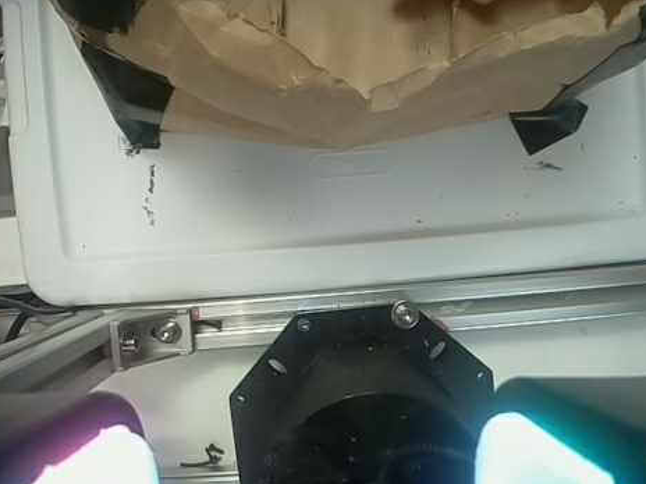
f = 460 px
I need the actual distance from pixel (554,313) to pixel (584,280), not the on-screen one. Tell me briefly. They're about 25mm apart.
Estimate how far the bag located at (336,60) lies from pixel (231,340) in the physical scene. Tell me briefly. About 166mm, straight-line.
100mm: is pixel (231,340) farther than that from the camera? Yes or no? Yes
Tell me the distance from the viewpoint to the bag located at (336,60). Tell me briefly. It's about 253mm away.
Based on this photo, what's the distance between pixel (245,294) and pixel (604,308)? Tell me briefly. That's roughly 207mm.
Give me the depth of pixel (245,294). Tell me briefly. The depth is 255mm.
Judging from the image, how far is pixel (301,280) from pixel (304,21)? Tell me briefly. Around 143mm.
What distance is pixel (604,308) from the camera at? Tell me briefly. It's 265mm away.
